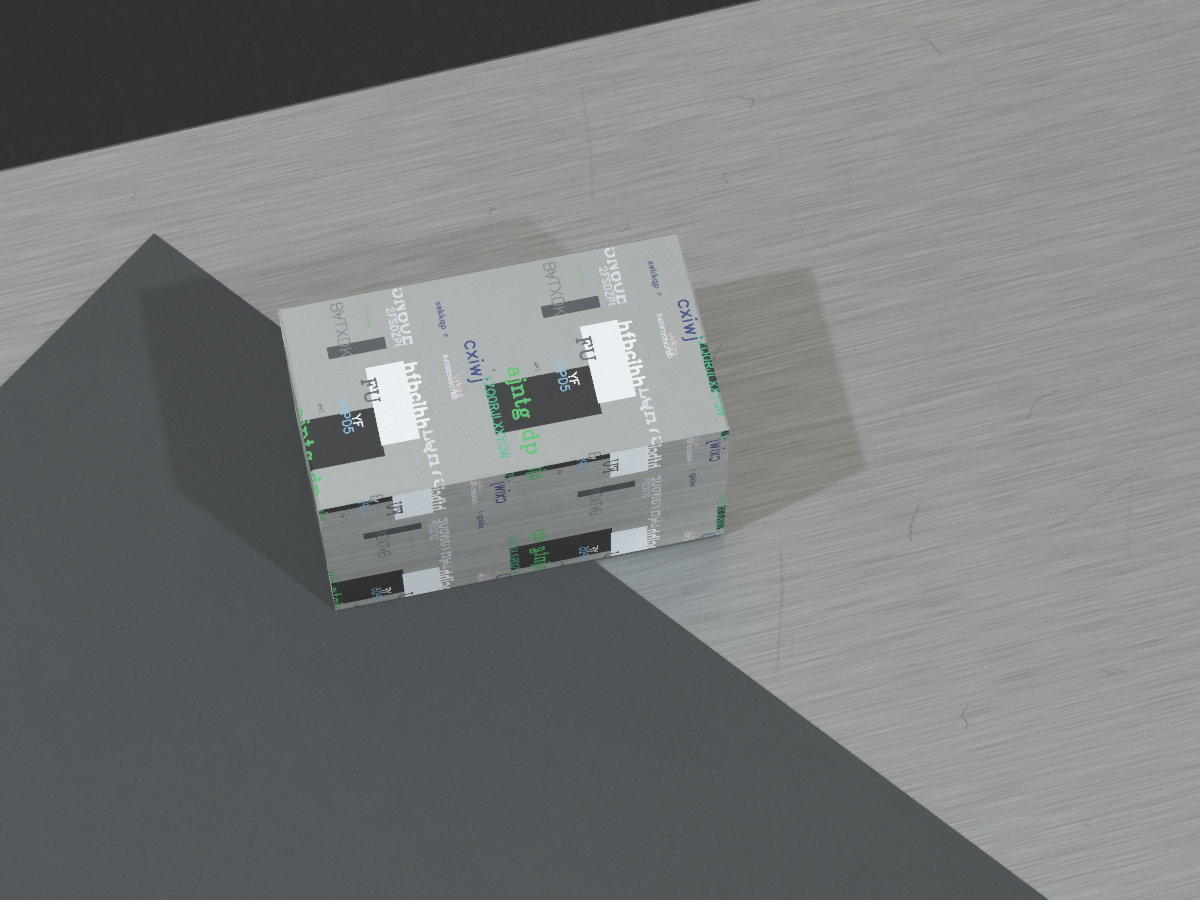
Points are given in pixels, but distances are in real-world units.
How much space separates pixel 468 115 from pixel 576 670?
8.00 inches

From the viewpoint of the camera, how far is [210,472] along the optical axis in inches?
46.62

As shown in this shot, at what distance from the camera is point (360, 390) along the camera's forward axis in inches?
43.84

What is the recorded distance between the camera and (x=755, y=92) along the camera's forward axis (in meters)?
1.247

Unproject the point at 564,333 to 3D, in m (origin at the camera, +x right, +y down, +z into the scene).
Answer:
(-0.011, -0.035, 1.122)

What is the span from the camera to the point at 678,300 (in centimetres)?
112.6

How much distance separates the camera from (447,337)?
3.678 ft

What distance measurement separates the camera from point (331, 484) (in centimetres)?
110.0

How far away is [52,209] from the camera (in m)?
1.228

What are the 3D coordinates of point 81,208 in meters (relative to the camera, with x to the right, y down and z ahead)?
(-0.170, -0.079, 1.228)

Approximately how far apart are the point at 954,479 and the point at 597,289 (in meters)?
0.138

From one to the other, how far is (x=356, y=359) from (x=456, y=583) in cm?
8.7

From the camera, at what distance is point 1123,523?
3.858 ft

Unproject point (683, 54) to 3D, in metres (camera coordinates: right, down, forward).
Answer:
(0.028, -0.132, 1.253)

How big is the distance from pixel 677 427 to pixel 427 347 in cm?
7.9

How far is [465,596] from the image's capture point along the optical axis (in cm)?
116.5

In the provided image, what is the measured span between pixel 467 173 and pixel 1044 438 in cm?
20.9

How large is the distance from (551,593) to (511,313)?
0.095 m
